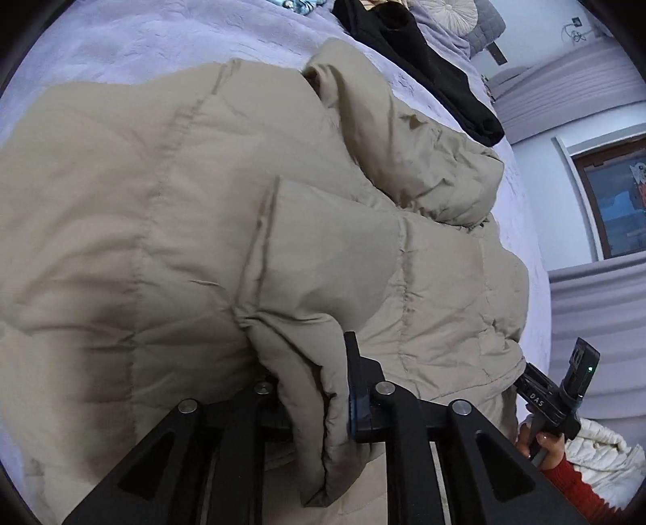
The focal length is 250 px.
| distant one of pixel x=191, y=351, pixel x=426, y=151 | pixel x=426, y=151 |
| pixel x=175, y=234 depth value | 77 mm |
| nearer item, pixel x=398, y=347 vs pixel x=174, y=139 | pixel x=174, y=139 |
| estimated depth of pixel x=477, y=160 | 198 mm |
